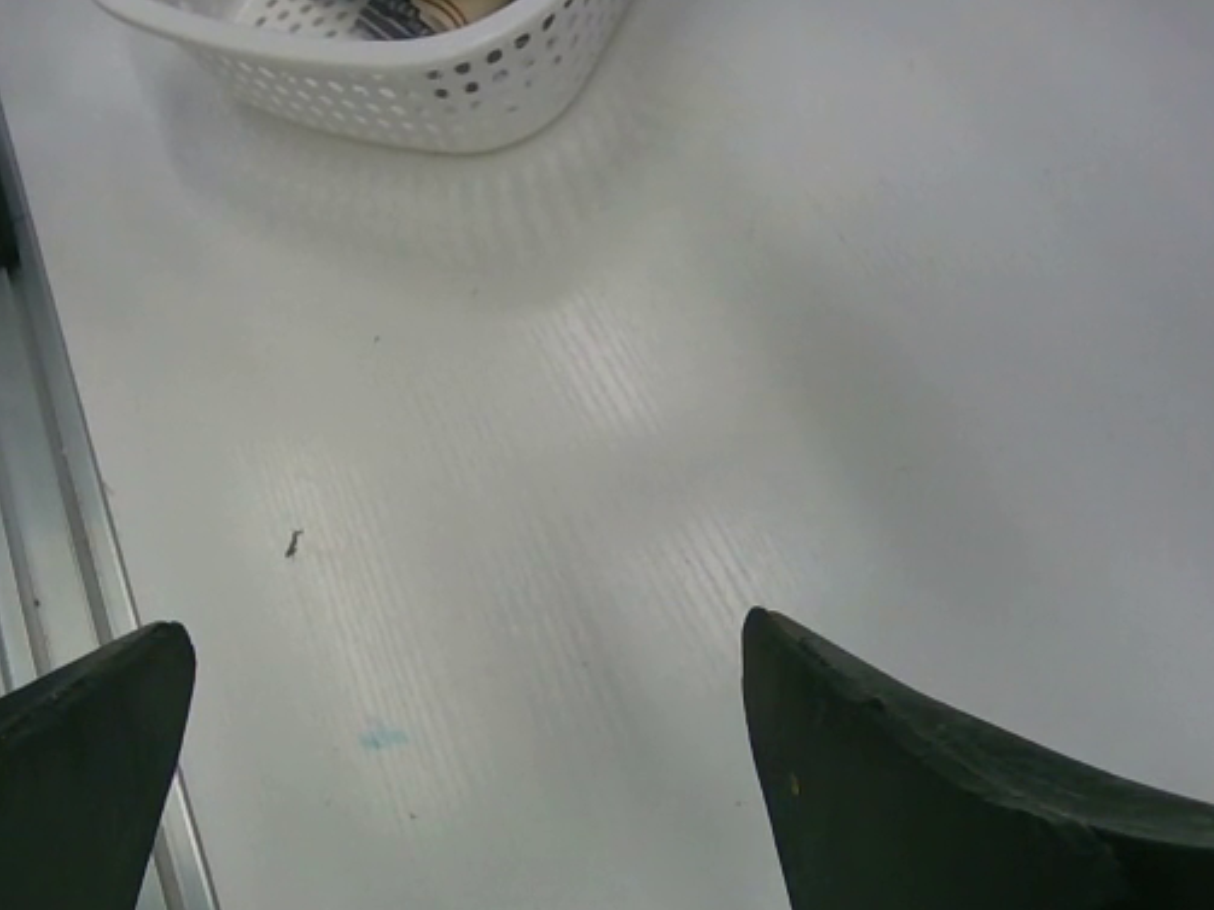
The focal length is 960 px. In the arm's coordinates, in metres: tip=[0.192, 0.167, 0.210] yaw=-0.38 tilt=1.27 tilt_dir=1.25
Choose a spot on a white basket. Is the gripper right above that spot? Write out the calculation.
White basket: pixel (474, 88)
Where the gripper would land: (603, 780)
Offset right in the image ≈ -0.028 m
Offset up in the image ≈ 0.247 m
Image right, in the arm's axes = (cos(yaw), sin(yaw)) = (cos(-0.38), sin(-0.38)) = (0.929, -0.371)
Image up, in the arm's axes = (-sin(yaw), cos(yaw)) = (0.371, 0.929)
Move = offset right × image right + offset up × image up = -0.028 × (0.929, -0.371) + 0.247 × (0.371, 0.929) = (0.066, 0.240) m
Target = tip + move = (0.192, 0.167) + (0.066, 0.240) = (0.258, 0.407) m
Length of the move = √(0.066² + 0.240²) = 0.249 m
Lined up (within 0.02 m)? 0.249 ≥ 0.02, so no
